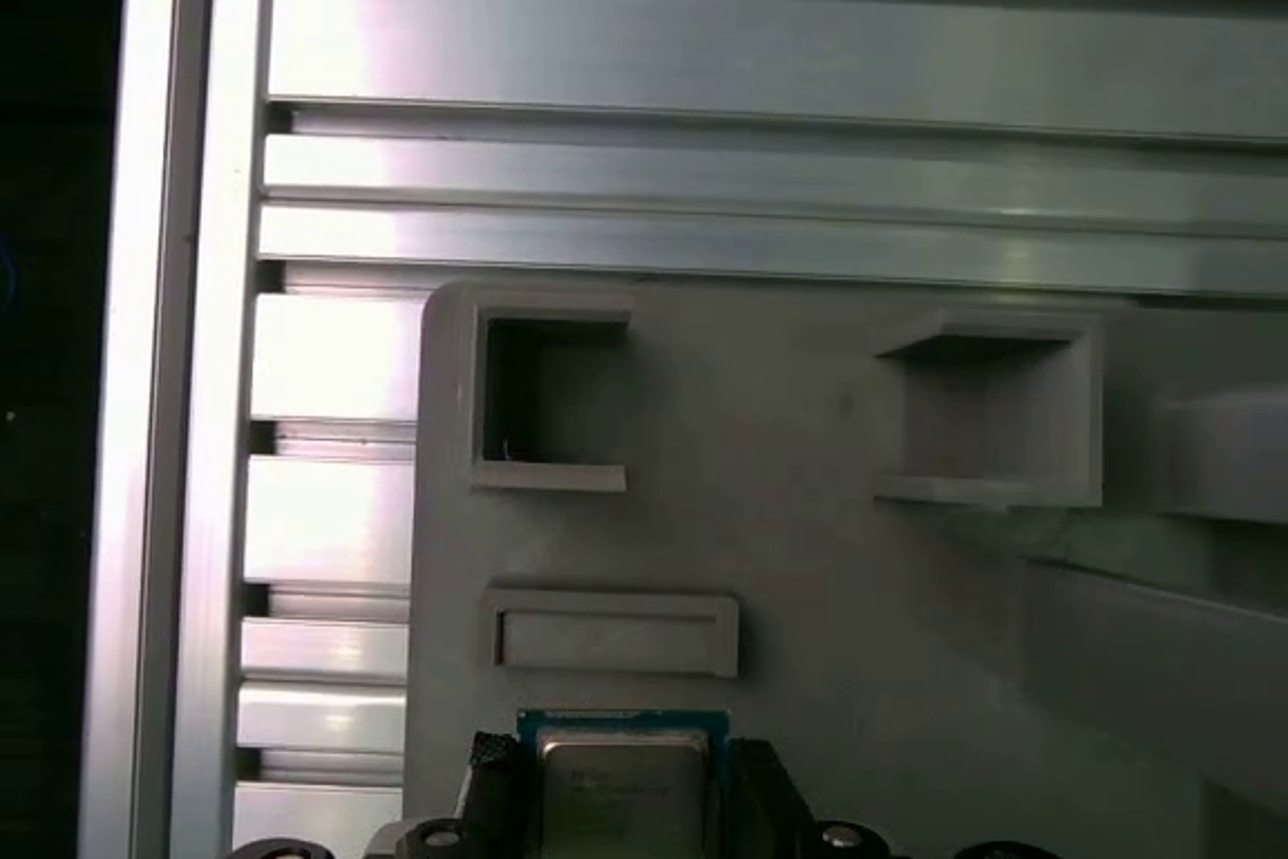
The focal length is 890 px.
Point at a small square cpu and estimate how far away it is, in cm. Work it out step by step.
Pixel: (629, 781)
Edge pixels: (537, 816), (718, 816)
Apparent span = 718 - 537 = 181 px
Physical span ≈ 3.1 cm
Distance from the camera = focal length * physical span / apparent span = 890 * 3.1 / 181 = 15.2 cm
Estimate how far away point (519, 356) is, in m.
0.207
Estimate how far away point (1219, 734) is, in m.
0.143
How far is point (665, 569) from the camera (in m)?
0.209
